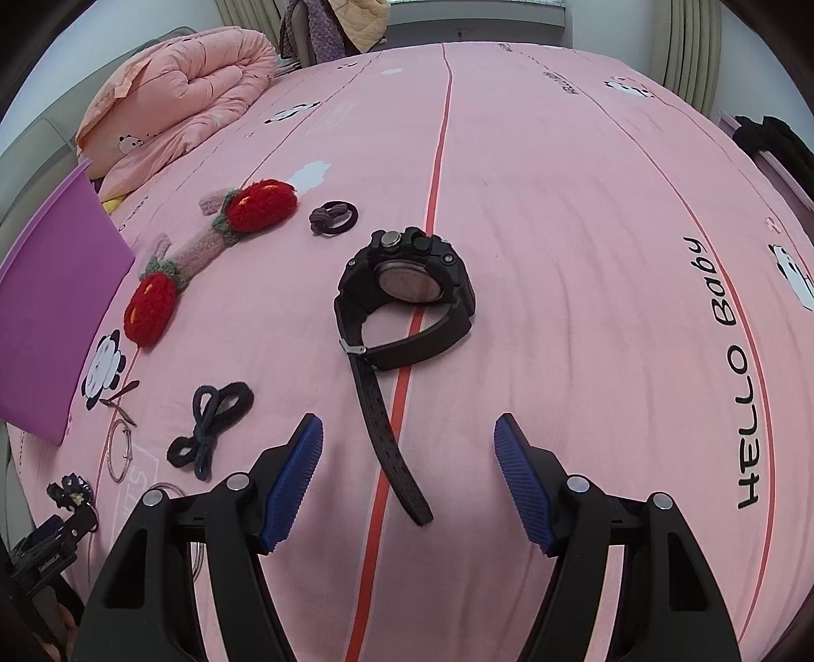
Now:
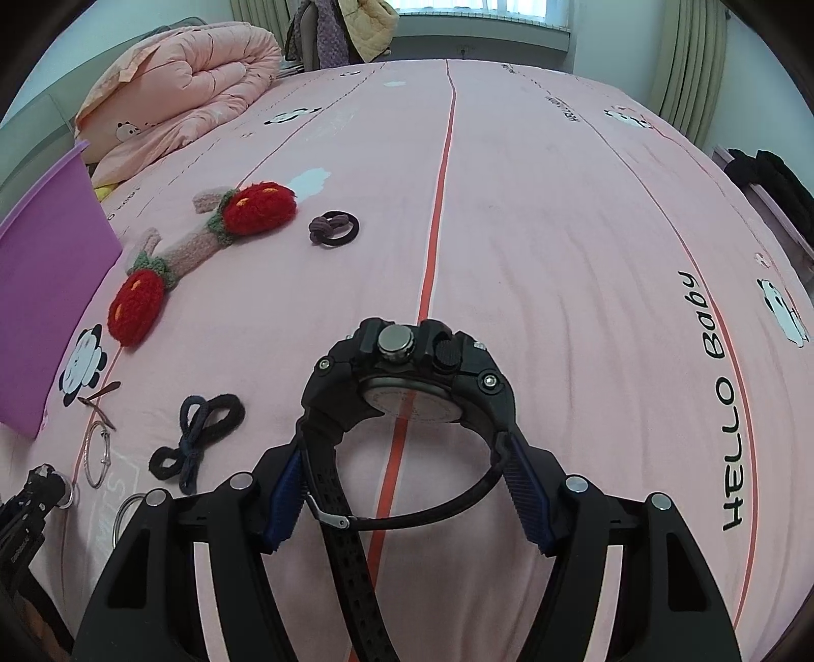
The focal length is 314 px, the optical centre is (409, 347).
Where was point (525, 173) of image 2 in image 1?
[523, 148]
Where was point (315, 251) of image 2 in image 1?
[316, 241]
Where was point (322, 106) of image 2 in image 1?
[321, 100]
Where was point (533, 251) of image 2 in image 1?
[530, 224]
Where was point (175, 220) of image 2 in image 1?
[183, 224]
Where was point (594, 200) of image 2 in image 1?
[594, 170]
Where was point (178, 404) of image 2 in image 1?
[191, 395]
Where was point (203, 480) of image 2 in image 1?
[218, 465]
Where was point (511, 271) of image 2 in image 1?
[507, 245]
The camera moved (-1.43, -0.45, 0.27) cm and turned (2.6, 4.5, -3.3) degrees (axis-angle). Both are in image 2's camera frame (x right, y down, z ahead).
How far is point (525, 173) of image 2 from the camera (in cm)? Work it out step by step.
Match in image 1: (523, 148)
Lens distortion: too large to triangulate
Estimated depth ~ 26.9 cm
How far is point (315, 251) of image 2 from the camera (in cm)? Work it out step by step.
Match in image 1: (316, 241)
Lens distortion: small
Corrected for the turn = (316, 241) rotated by (-2.6, -4.5, 3.3) degrees = (296, 248)
Shift in x = 296 - 315 = -19 px
Pixels from centre = 296 - 409 = -113 px
Depth = (focal length * move right - pixels from centre * move ahead) / shift = (314 * (-1.43) - (-113) * 0.27) / (-19) = (-449.02 - (-30.51)) / (-19) = -418.51 / (-19) = 22.0 cm
